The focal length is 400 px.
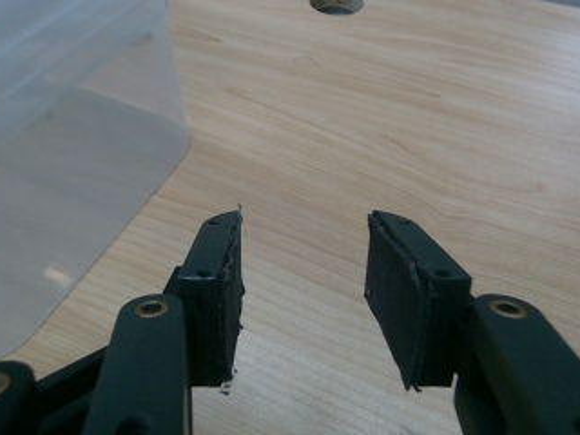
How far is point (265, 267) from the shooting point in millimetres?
201

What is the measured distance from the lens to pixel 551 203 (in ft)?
0.763

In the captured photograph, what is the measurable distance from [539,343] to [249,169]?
0.194 meters

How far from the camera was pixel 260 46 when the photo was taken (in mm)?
318

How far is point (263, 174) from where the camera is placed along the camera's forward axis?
237mm

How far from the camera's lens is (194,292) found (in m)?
0.073

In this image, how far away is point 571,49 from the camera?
32.7cm

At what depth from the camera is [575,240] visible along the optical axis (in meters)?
0.219

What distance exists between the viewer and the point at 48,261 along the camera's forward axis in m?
0.170

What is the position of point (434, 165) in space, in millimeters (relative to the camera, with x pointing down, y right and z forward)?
(-32, 89, 246)

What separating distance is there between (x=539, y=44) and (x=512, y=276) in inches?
9.17

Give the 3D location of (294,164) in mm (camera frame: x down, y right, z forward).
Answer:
(-33, 3, 243)

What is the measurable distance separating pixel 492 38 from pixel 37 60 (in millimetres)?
340

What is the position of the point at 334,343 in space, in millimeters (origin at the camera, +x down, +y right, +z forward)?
(57, 20, 180)

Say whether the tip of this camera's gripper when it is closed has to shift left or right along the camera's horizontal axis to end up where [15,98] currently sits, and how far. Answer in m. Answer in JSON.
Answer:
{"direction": "left", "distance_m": 0.093}

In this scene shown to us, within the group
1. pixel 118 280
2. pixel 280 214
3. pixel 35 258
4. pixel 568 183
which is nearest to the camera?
pixel 35 258

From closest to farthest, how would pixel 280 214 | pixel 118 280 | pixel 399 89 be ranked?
pixel 118 280 → pixel 280 214 → pixel 399 89

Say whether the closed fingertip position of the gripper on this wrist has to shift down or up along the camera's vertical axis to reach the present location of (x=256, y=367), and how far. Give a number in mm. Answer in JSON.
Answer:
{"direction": "down", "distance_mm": 59}

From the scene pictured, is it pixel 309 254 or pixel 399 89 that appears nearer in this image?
pixel 309 254

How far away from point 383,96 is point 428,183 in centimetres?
8.2

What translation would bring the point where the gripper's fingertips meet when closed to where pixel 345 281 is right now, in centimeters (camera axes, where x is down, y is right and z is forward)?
(2.6, 2.4, 8.6)

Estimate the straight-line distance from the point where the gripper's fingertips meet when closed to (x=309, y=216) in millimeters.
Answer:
108

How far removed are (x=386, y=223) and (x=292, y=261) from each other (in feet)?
0.366

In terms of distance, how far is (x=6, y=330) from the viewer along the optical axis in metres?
0.167

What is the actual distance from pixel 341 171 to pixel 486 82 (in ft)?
0.483

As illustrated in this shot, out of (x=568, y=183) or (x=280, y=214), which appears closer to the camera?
(x=280, y=214)

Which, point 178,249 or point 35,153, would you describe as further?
point 178,249
